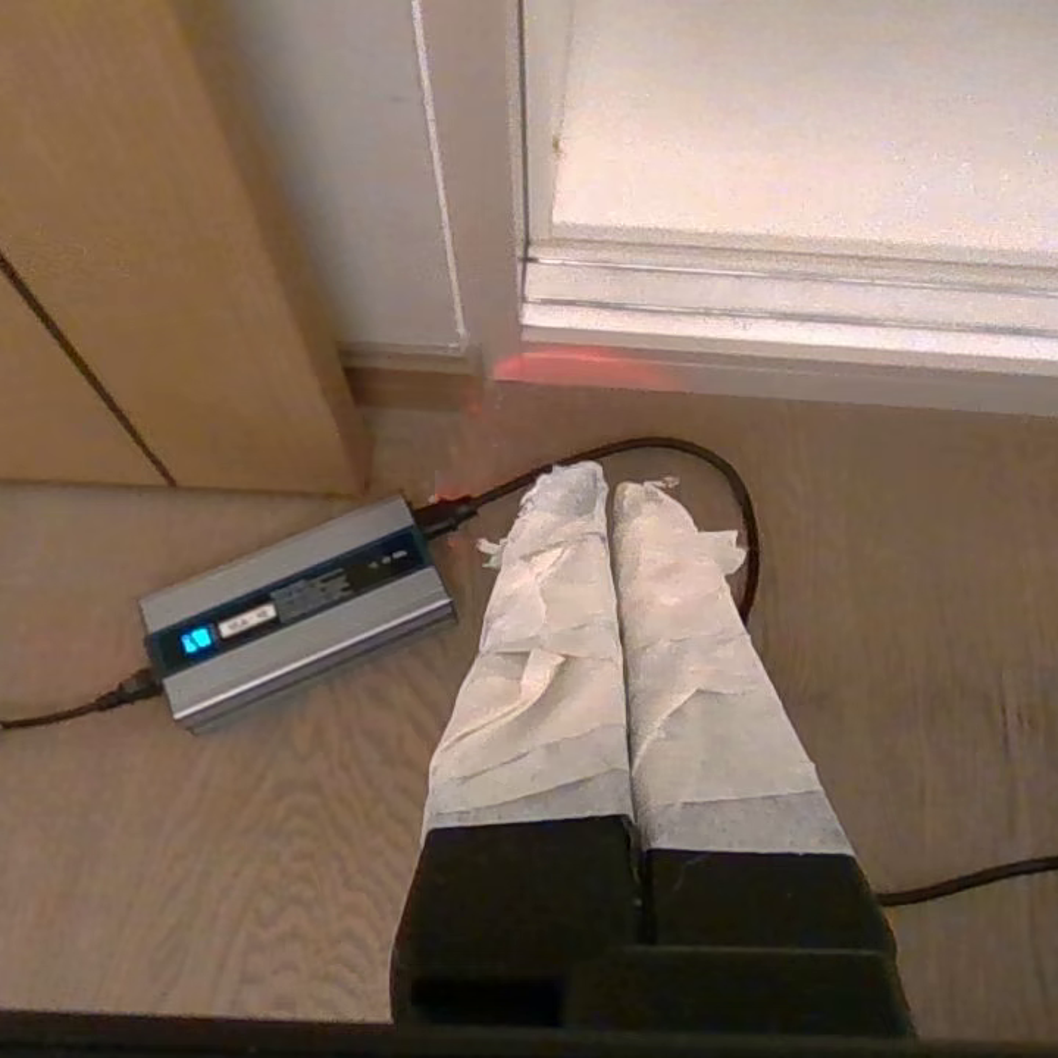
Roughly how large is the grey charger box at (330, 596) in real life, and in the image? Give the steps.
Physical size ≈ 22.7 cm
Edge pixels: (154, 672), (430, 554)
Size in the image = sqrt((430 - 154)^2 + (672 - 554)^2) = 300 px
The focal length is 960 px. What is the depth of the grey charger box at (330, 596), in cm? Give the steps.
Depth = focal length * physical size / size in the image = 960 * 22.7 / 300 = 72.6 cm
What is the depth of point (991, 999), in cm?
65.1
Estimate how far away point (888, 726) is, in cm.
73.2
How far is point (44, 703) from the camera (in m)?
0.77
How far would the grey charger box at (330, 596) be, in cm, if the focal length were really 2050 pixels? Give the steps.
Depth = focal length * physical size / size in the image = 2050 * 22.7 / 300 = 155.1 cm
